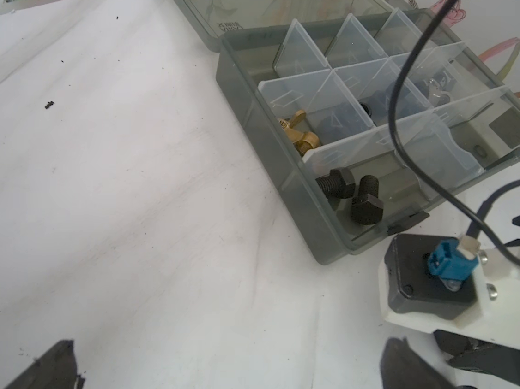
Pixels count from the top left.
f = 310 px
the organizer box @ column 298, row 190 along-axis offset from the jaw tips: 13.7cm.
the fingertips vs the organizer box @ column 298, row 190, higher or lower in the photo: Lower.
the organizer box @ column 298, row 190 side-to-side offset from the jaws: Right 4.9cm.
